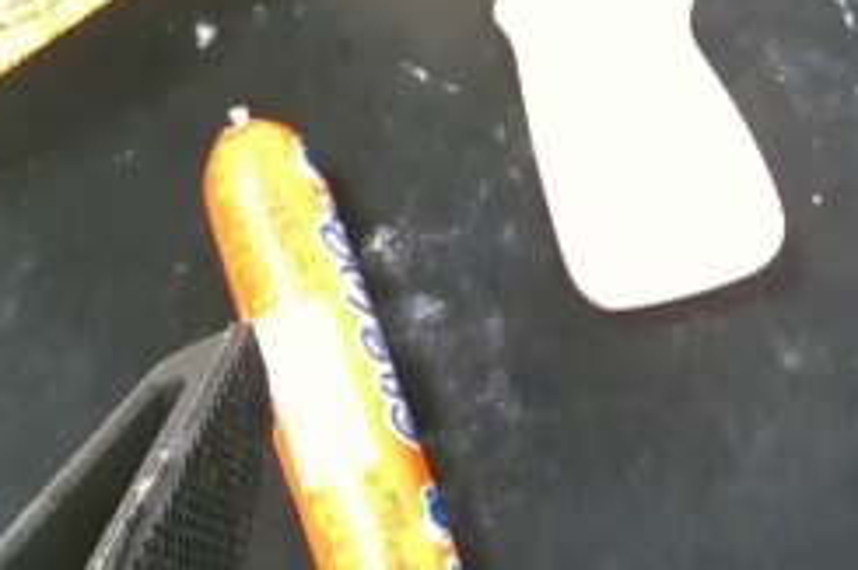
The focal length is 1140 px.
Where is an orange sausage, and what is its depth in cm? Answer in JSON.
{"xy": [362, 473], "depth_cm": 24.2}
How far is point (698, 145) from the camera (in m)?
0.277
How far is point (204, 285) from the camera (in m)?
0.275
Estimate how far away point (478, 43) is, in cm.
30.5
